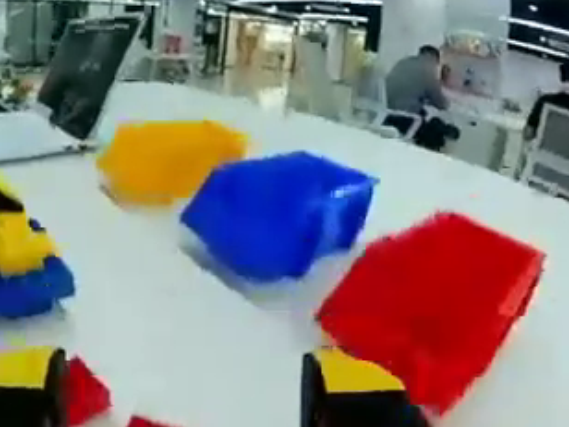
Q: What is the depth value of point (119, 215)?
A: 39.6 cm
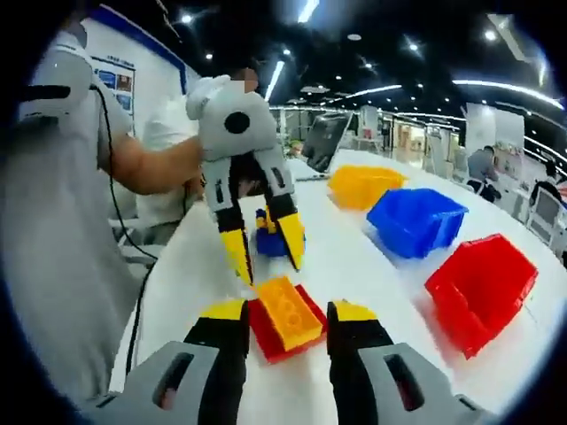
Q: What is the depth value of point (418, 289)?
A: 18.3 cm
